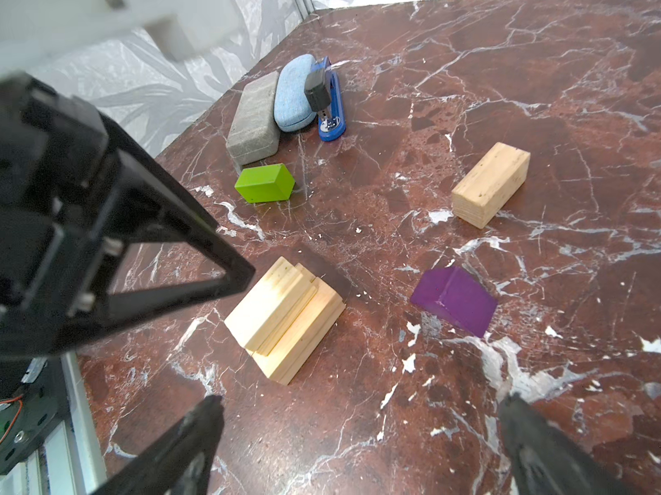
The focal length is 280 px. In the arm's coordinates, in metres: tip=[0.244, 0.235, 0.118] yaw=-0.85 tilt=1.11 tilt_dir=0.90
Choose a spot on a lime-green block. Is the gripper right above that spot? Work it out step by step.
Lime-green block: at (265, 182)
Going straight down, the gripper lands at: (413, 432)
Offset right in the image ≈ -0.136 m
Offset up in the image ≈ 0.231 m
Image right, in the arm's axes = (cos(yaw), sin(yaw)) = (cos(-0.85), sin(-0.85)) = (0.660, -0.751)
Image up, in the arm's axes = (-sin(yaw), cos(yaw)) = (0.751, 0.660)
Move = offset right · image right + offset up · image up = -0.136 · (0.660, -0.751) + 0.231 · (0.751, 0.660) = (0.084, 0.255) m
New position = tip + move = (0.244, 0.235) + (0.084, 0.255) = (0.328, 0.490) m
Distance to move = √(0.084² + 0.255²) = 0.268 m
Lined up (within 0.02 m)? 0.268 ≥ 0.02, so no
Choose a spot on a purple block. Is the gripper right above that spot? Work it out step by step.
Purple block: at (447, 293)
Going straight down, the gripper lands at: (413, 432)
Offset right in the image ≈ 0.036 m
Offset up in the image ≈ 0.072 m
Image right, in the arm's axes = (cos(yaw), sin(yaw)) = (cos(-0.85), sin(-0.85)) = (0.660, -0.751)
Image up, in the arm's axes = (-sin(yaw), cos(yaw)) = (0.751, 0.660)
Move = offset right · image right + offset up · image up = 0.036 · (0.660, -0.751) + 0.072 · (0.751, 0.660) = (0.078, 0.020) m
New position = tip + move = (0.244, 0.235) + (0.078, 0.020) = (0.322, 0.255) m
Distance to move = √(0.078² + 0.020²) = 0.081 m
Lined up (within 0.02 m)? 0.081 ≥ 0.02, so no
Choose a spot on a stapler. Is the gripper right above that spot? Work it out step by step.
Stapler: at (323, 90)
Going straight down, the gripper lands at: (413, 432)
Offset right in the image ≈ -0.057 m
Offset up in the image ≈ 0.324 m
Image right, in the arm's axes = (cos(yaw), sin(yaw)) = (cos(-0.85), sin(-0.85)) = (0.660, -0.751)
Image up, in the arm's axes = (-sin(yaw), cos(yaw)) = (0.751, 0.660)
Move = offset right · image right + offset up · image up = -0.057 · (0.660, -0.751) + 0.324 · (0.751, 0.660) = (0.206, 0.257) m
New position = tip + move = (0.244, 0.235) + (0.206, 0.257) = (0.450, 0.492) m
Distance to move = √(0.206² + 0.257²) = 0.329 m
Lined up (within 0.02 m)? 0.329 ≥ 0.02, so no
